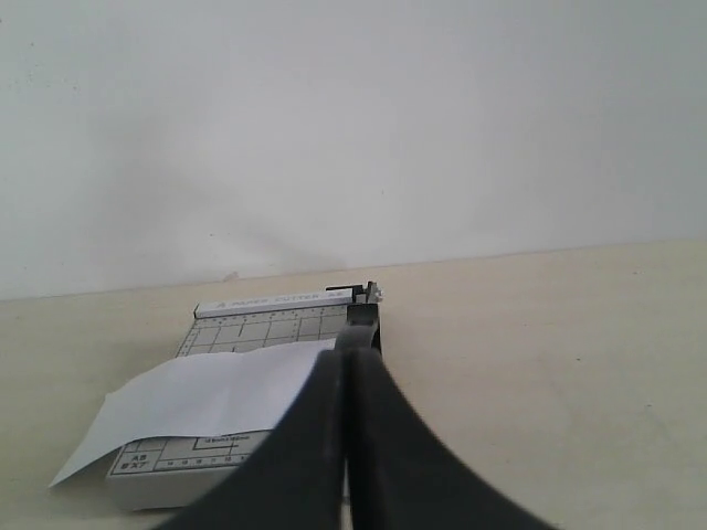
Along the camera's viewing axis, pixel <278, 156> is 65.2 centimeters out.
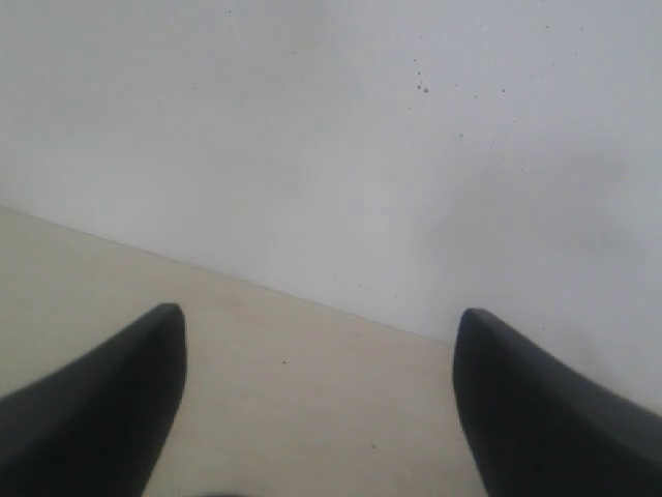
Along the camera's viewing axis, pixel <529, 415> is 8.6 centimeters out.
